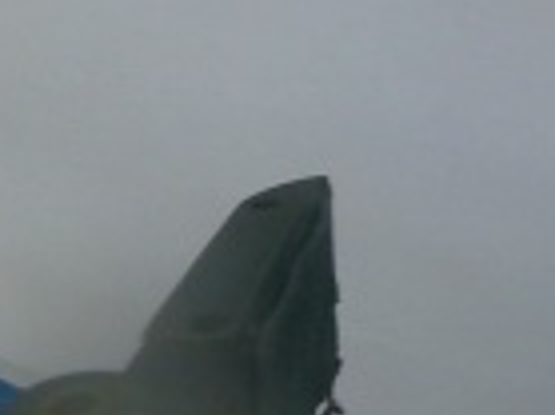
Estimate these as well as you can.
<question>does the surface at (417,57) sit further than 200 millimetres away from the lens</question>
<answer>yes</answer>
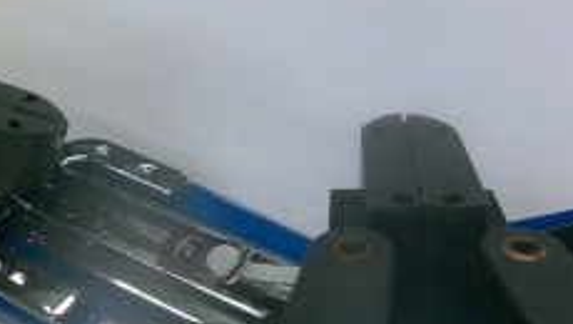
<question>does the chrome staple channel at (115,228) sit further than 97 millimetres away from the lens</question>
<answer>yes</answer>
